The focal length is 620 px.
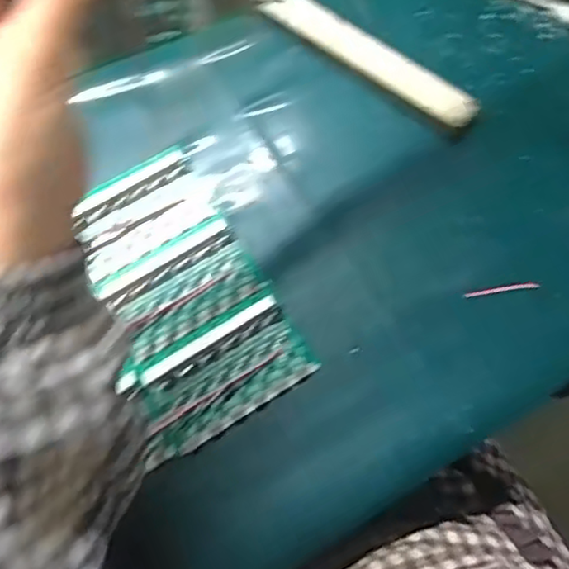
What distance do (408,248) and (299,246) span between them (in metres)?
0.080

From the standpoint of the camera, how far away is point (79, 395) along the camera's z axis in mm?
239

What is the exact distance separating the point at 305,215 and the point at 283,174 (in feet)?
0.115

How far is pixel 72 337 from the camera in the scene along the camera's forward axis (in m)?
0.249

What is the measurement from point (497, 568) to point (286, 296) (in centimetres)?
20.6

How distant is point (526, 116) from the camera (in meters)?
0.470

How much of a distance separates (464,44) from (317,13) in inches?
4.84

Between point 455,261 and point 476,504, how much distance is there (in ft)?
0.597

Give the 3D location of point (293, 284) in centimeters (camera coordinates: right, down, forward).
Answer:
(0.5, -0.4, 43.4)

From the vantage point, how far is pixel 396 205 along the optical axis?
1.492 ft

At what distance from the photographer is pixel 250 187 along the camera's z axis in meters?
0.443

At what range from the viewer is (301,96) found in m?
0.453

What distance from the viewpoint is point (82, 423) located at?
0.244m

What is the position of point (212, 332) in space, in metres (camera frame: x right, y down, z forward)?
(-0.049, 0.028, 0.416)

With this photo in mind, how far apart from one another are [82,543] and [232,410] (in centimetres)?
14.1

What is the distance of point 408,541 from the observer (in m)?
0.439

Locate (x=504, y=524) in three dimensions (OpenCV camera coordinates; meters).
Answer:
(0.156, 0.166, 0.490)

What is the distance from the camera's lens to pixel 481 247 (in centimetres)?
45.1
